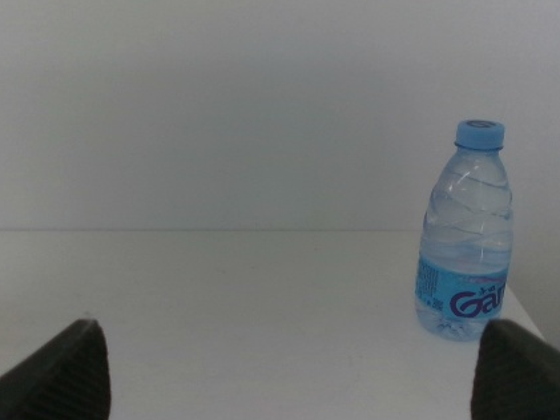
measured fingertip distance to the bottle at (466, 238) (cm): 34.9
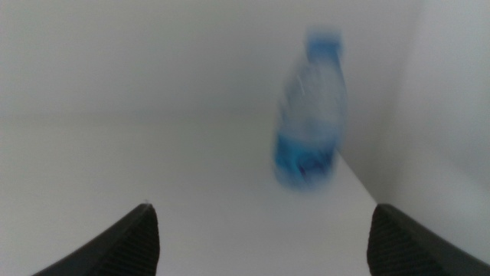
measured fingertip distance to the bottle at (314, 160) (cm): 24.7
